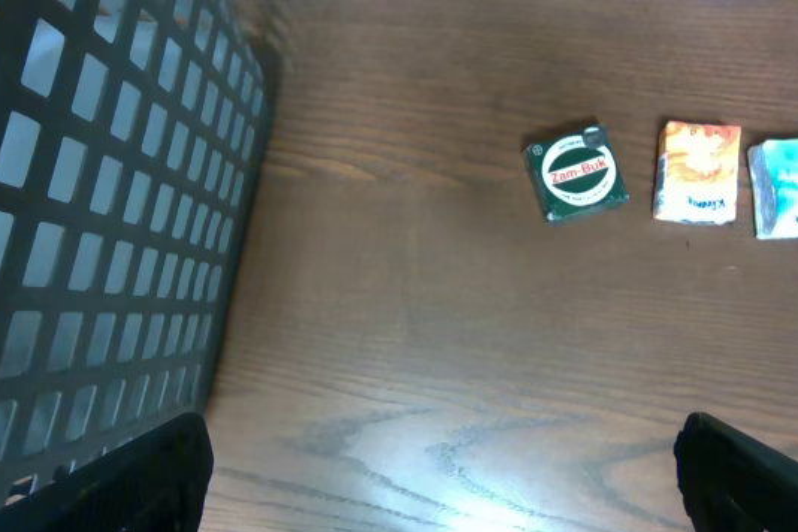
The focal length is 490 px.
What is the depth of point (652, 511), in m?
0.363
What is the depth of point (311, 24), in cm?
43.1
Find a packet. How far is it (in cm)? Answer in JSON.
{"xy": [695, 195], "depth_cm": 36.2}
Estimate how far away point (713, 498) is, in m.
0.079
